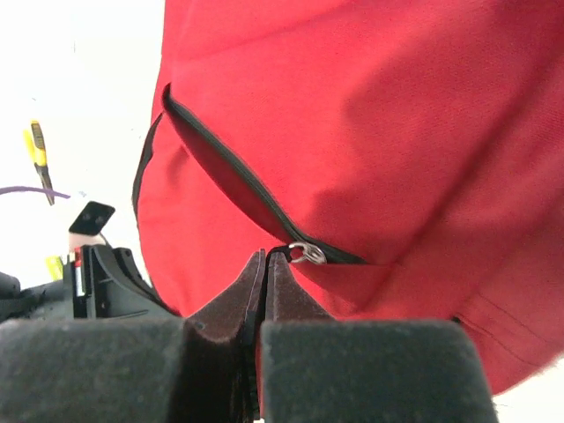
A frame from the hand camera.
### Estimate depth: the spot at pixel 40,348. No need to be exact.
That's 3 cm.

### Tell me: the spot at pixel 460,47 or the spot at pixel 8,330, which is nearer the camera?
The spot at pixel 8,330, by the look of it.

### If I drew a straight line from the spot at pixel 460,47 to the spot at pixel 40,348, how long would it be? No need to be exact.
~16 cm

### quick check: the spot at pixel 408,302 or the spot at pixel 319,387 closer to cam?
Should be the spot at pixel 319,387.

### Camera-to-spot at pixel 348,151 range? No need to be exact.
That's 17 cm.

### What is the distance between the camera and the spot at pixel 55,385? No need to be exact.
It's 3 cm away.

